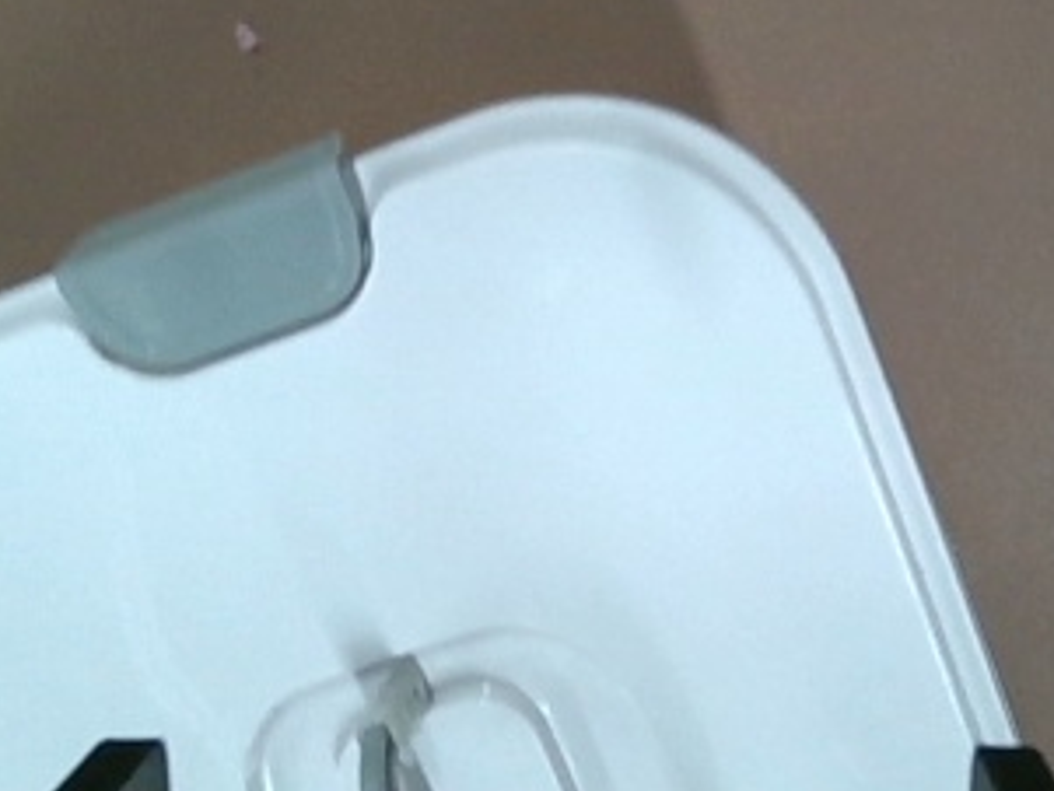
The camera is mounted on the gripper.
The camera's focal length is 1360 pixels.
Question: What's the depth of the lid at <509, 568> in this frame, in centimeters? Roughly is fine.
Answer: 29 centimeters

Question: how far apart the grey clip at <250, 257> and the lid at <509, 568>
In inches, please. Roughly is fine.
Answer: 3 inches

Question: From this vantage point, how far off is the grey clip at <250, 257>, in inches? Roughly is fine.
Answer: 11 inches

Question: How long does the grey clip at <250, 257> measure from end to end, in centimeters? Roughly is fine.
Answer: 6 centimeters

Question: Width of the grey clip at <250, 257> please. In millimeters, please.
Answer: 32 millimeters

